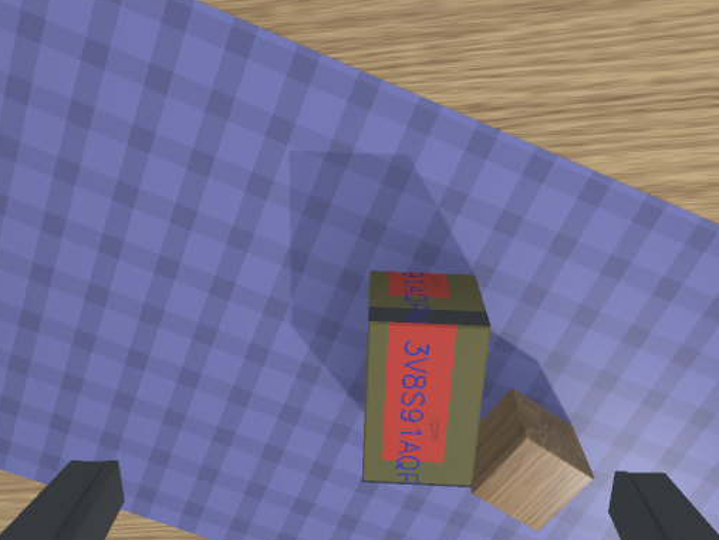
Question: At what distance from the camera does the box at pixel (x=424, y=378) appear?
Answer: 245 mm

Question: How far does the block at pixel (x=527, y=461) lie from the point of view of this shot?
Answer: 271 mm

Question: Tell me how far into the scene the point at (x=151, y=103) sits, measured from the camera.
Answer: 254 mm

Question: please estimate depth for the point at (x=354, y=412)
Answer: 307 mm

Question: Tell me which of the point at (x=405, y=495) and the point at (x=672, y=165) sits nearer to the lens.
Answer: the point at (x=672, y=165)

